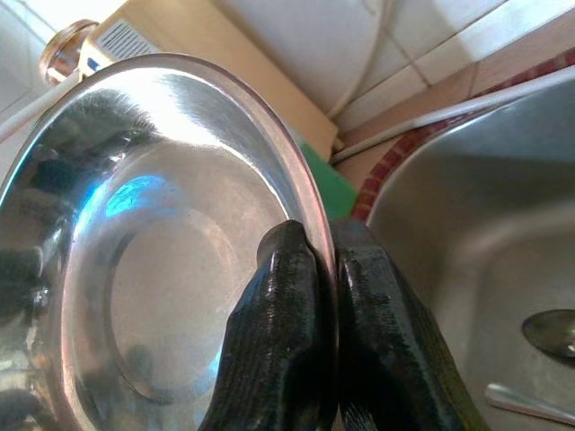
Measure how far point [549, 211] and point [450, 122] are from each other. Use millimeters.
The distance of point [549, 211] from point [450, 122] is about 128 mm.
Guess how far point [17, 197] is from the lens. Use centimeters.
The depth of point [17, 197] is 16.2 cm.
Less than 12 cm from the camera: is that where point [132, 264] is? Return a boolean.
false
